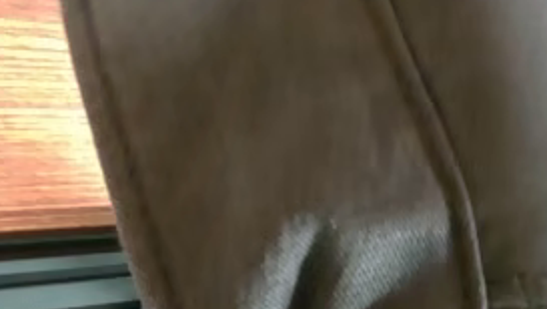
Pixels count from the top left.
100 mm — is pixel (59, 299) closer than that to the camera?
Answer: Nope
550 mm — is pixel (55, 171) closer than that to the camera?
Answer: Yep
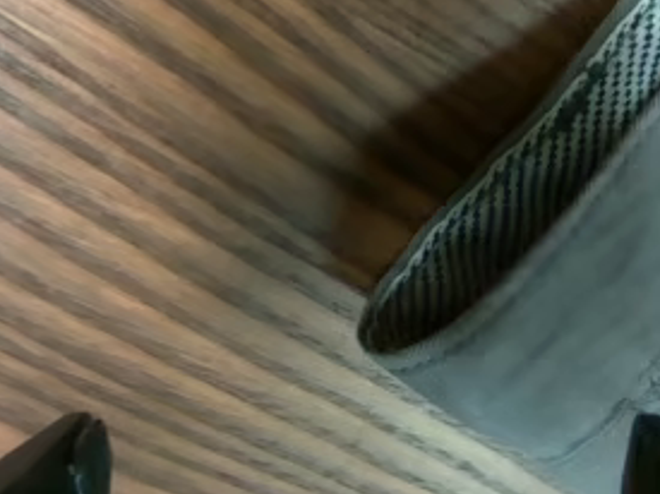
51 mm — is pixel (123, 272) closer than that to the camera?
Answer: Nope
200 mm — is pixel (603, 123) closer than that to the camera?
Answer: Yep
